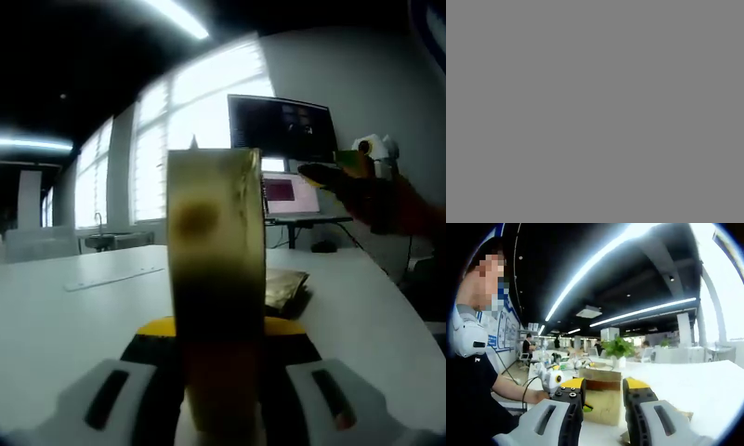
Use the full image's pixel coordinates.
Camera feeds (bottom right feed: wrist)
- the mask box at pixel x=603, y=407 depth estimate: 21 centimeters
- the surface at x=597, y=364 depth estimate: 111 centimeters
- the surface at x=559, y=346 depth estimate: 542 centimeters
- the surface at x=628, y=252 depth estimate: 156 centimeters
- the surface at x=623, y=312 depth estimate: 458 centimeters
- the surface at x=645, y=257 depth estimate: 161 centimeters
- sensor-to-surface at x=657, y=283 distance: 247 centimeters
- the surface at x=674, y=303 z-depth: 321 centimeters
